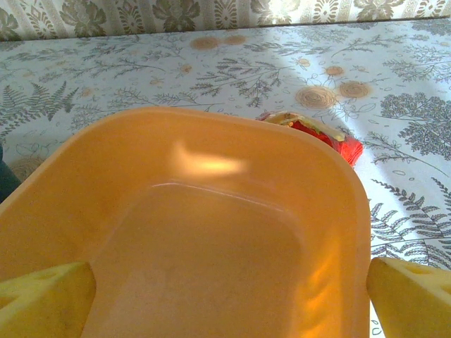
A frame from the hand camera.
By how much should the gripper move forward to bring its tips level with the orange tub located at (211,232)?
Options: 487 mm | 142 mm | 263 mm | 77 mm
Answer: 77 mm
By how much should the gripper move forward to bring its tips level with the bin located at (211,118)?
Options: 129 mm | 88 mm
Answer: 88 mm
Does the hand have to go higher or lower in its camera image to point at the bin located at (211,118)?
Options: down | up
Answer: up
quick check: the orange tub located at (211,232) left or right of the tool tip
Options: right | left
Answer: left
